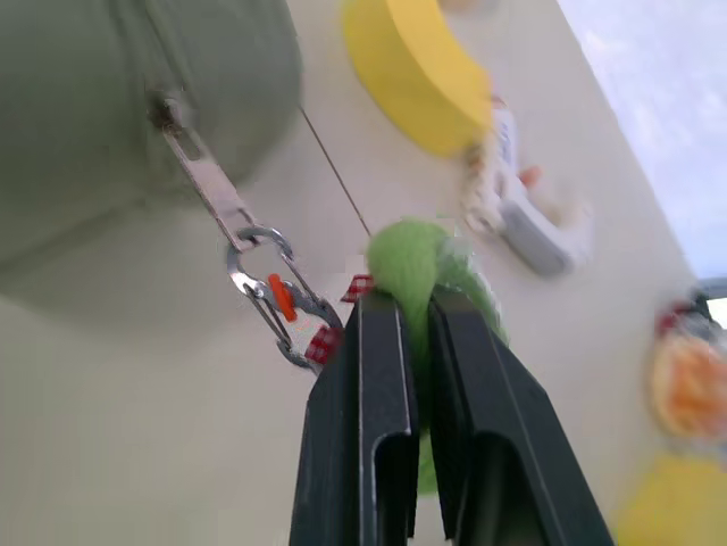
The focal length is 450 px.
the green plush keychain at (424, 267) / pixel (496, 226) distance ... 27.1cm.
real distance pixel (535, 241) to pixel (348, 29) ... 21.0cm.
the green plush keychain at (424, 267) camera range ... 8.6cm.
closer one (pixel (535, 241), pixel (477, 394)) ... Pixel (477, 394).
